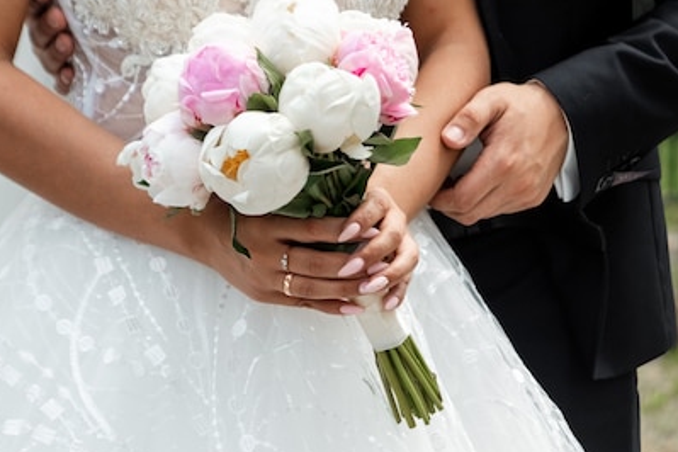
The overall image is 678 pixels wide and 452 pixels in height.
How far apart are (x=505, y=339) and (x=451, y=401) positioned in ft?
0.57

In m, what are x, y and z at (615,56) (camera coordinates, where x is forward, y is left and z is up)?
(2.36, -0.41, 0.25)

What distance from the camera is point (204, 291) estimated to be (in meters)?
2.15

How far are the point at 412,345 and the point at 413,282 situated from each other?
25 cm

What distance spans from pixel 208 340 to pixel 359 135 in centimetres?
45

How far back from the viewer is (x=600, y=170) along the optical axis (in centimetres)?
238

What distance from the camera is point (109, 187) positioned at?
2.13m

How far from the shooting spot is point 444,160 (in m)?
2.25

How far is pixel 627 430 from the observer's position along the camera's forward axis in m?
2.66

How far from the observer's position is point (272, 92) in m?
1.83

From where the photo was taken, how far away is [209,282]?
2.16 meters

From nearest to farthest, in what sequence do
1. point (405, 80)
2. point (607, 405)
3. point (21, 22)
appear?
point (405, 80)
point (21, 22)
point (607, 405)

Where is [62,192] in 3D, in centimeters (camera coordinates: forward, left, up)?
(216, 38, 5)

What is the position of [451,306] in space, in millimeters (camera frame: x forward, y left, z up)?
(2282, -162, -117)

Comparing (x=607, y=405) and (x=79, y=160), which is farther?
(x=607, y=405)

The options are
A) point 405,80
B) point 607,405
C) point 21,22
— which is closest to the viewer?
point 405,80

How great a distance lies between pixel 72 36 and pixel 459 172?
599 millimetres

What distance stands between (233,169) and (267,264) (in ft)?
0.69

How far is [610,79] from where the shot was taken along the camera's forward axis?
7.68 ft

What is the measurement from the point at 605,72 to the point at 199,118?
78cm

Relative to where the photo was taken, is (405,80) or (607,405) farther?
(607,405)

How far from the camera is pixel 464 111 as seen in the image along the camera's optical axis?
223 centimetres
